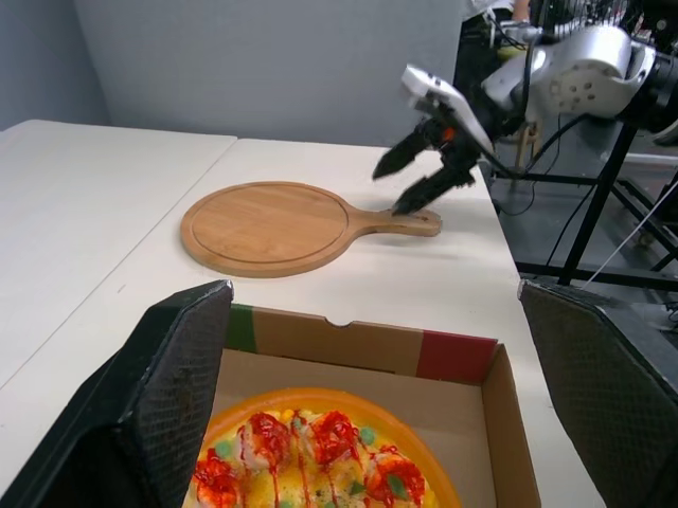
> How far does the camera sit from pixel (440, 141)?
40.5 cm
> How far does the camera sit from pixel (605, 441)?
7.0 cm
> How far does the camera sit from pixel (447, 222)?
48.5 cm
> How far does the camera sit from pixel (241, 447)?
23.0 cm
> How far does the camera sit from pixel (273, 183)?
54.2 cm
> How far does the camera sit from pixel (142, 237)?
45.4 cm
